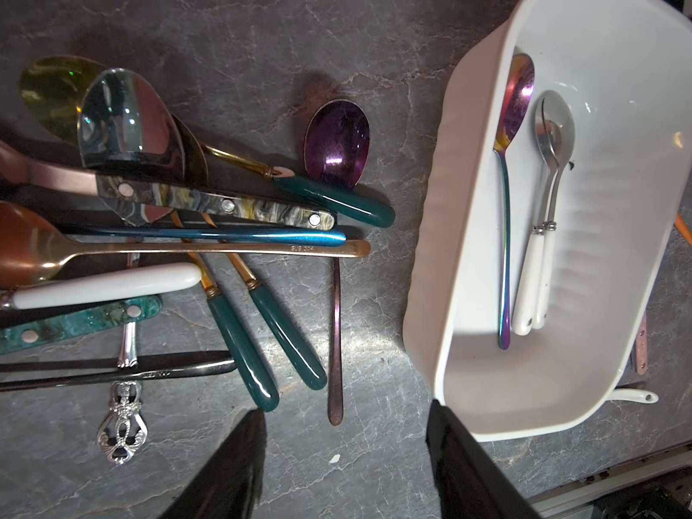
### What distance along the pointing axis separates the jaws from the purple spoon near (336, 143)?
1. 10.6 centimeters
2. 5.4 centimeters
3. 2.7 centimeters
1

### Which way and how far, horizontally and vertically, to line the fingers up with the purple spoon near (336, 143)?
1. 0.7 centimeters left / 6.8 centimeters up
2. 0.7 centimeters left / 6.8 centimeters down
1

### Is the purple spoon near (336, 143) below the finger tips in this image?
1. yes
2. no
2

